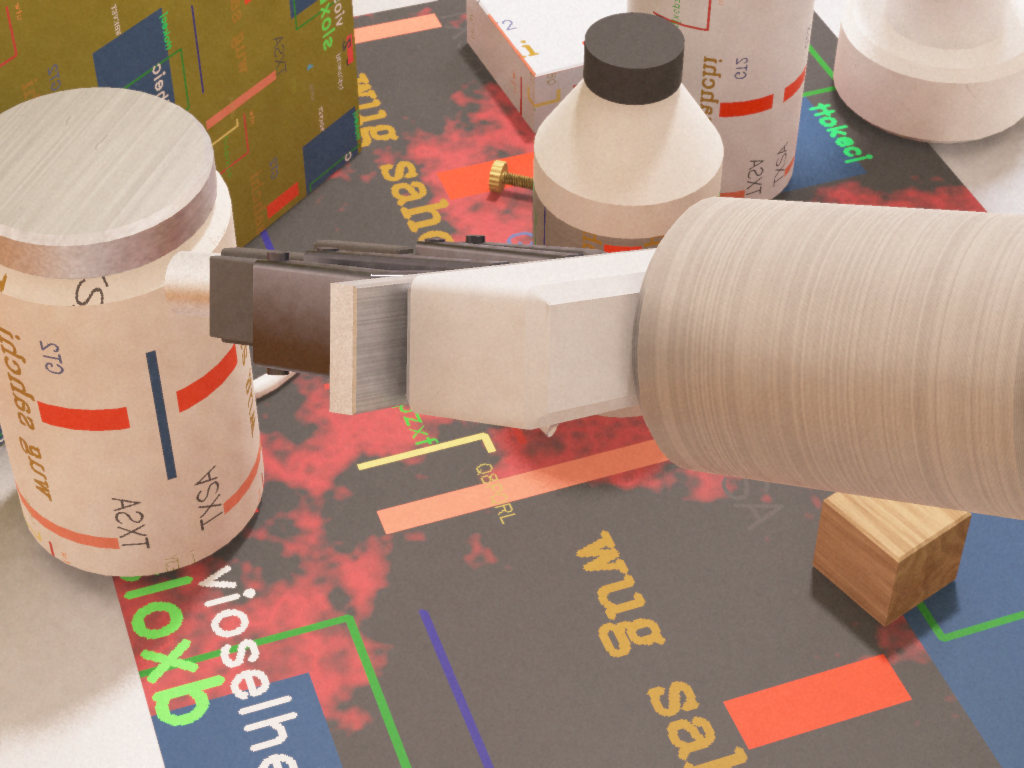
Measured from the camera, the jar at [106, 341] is 51.9 centimeters away.
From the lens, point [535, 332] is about 32.4 centimeters away.
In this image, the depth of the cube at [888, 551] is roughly 56.0 centimeters.
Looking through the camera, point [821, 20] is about 81.6 centimeters away.
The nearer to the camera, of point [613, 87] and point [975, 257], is point [975, 257].
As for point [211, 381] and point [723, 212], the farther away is point [211, 381].
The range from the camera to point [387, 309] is 33.7 centimeters.
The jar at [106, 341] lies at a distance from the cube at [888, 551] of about 23.0 centimeters.
